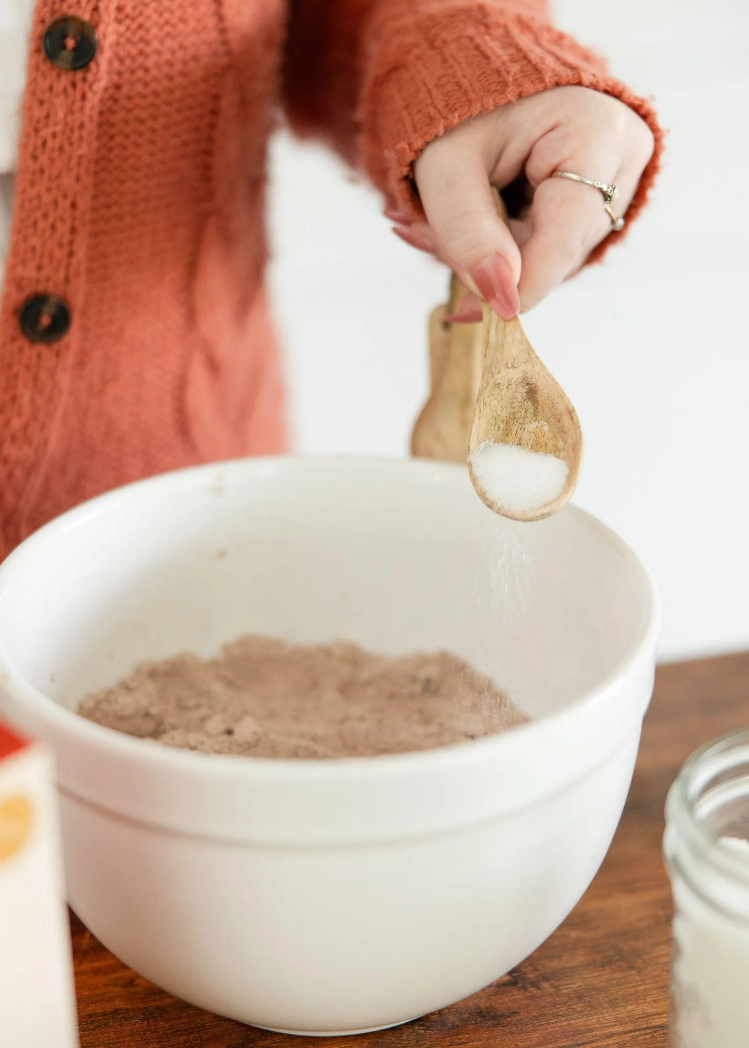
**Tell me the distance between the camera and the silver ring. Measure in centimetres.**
Approximately 42.3 centimetres

